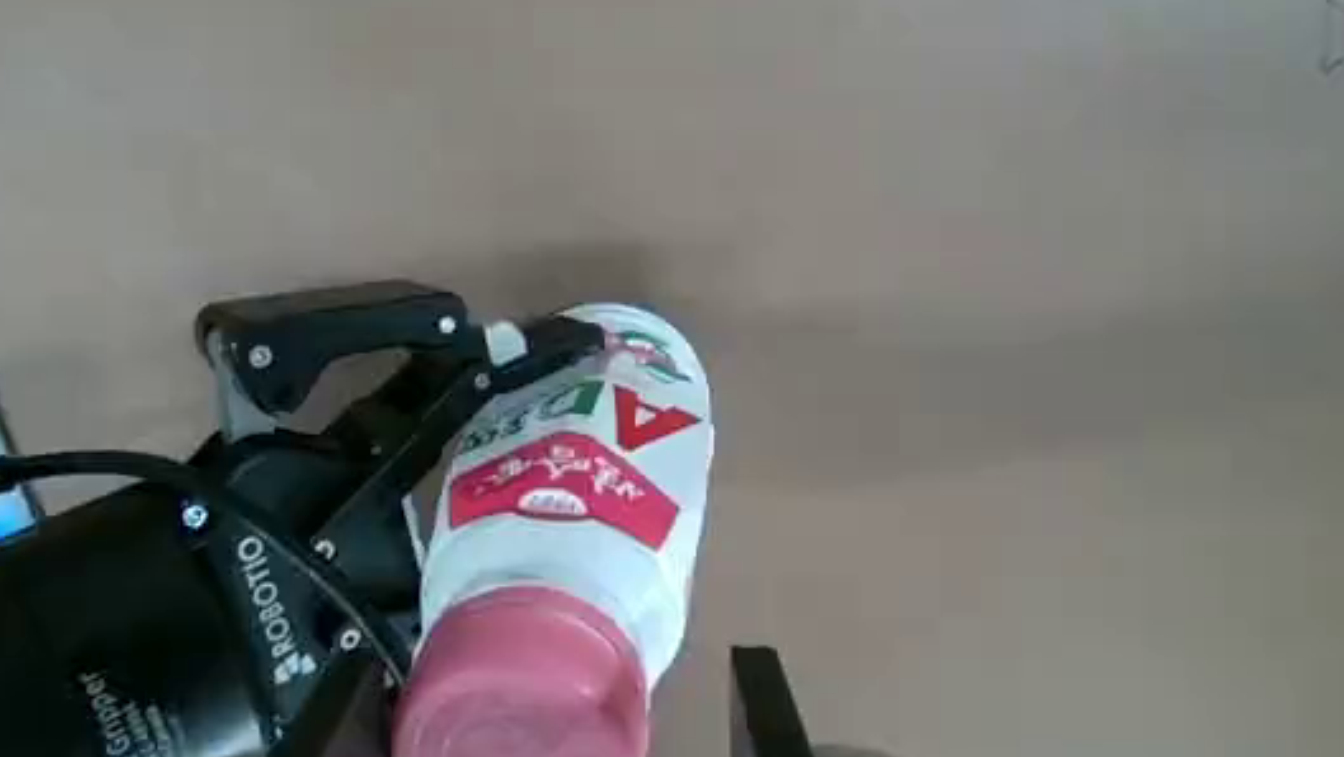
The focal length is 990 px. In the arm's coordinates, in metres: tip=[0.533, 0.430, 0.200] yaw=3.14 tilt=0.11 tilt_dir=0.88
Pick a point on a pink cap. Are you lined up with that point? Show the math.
Pink cap: at (519, 722)
Going straight down, the gripper lands at: (564, 681)
Error right in the image ≈ -0.006 m
Error up in the image ≈ -0.003 m
Image right, in the arm's axes = (cos(yaw), sin(yaw)) = (cos(3.14), sin(3.14)) = (-1.000, 0.002)
Image up, in the arm's axes = (-sin(yaw), cos(yaw)) = (-0.002, -1.000)
Move = error right × image right + error up × image up = -0.006 × (-1.000, 0.002) + (-0.003) × (-0.002, -1.000) = (0.006, 0.003) m
New position = tip + move = (0.533, 0.430) + (0.006, 0.003) = (0.539, 0.433) m
Distance to move = √(0.006² + 0.003²) = 0.007 m
Lined up (within 0.02 m)? 0.007 < 0.02, so yes
